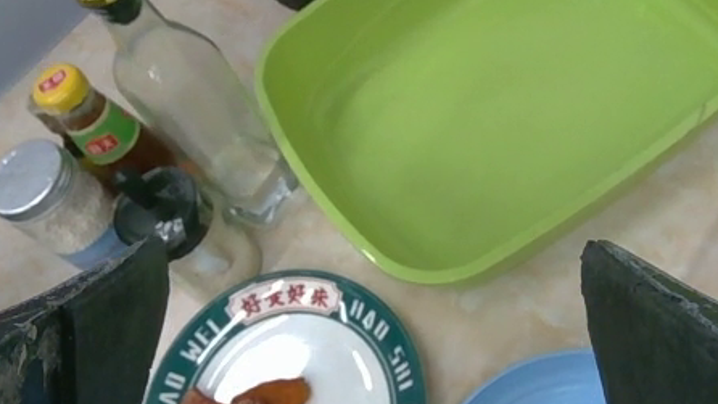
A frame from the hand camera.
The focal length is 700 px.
Suppose the metal-lidded jar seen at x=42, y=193 gets nudged to the left in the picture; would it end up more centred? -> No
With y growing downward, would a filter keeping objects whose y is smaller than the y of the metal-lidded jar keep the gold cap seen at x=61, y=82? -> Yes
Zoomed in at the top of this image and scrolling down, which of the metal-lidded jar or the gold cap seen at x=61, y=82 comes into view first? -> The gold cap
